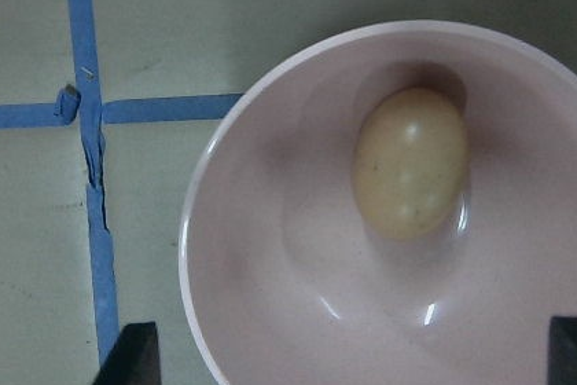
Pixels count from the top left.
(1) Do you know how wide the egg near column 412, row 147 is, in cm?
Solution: 4.2 cm
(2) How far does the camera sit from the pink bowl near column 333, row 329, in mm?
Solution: 252 mm
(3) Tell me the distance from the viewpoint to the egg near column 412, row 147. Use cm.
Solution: 22.7 cm
